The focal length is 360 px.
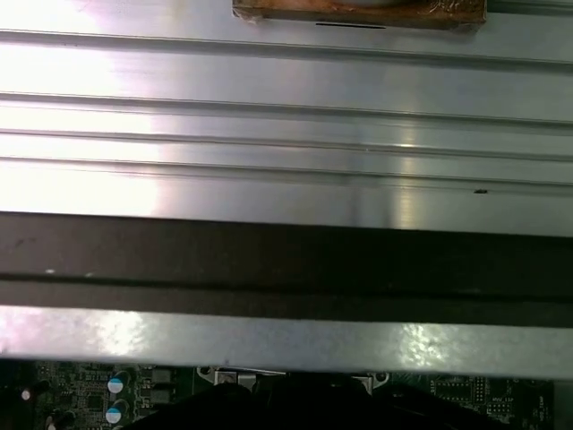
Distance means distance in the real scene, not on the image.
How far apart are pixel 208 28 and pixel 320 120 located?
9.2 cm

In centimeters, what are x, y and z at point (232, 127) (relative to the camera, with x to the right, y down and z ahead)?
(-3.3, -5.8, 22.5)

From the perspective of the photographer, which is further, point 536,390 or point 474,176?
point 474,176

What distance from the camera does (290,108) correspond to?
0.735 ft

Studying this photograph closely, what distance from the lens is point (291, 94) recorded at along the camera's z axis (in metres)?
0.223

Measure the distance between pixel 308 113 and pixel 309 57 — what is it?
0.115 ft

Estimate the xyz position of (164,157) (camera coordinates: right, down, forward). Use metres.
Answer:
(-0.076, -0.039, 0.225)

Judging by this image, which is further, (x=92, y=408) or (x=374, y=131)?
(x=374, y=131)

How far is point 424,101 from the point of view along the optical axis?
0.737 ft

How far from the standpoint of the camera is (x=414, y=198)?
0.743 feet

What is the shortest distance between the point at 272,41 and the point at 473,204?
0.165 meters

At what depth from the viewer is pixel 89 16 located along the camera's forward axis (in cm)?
22.3

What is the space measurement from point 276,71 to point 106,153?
0.120 meters

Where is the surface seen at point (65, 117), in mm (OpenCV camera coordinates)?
(-139, -64, 223)

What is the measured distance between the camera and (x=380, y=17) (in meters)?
0.220

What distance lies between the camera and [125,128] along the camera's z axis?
223mm

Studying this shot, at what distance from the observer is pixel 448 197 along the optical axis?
0.227 m

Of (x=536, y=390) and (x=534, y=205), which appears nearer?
(x=536, y=390)

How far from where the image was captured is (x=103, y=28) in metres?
0.222

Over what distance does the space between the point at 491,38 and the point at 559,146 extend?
0.082 m

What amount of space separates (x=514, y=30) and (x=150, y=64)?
0.234m
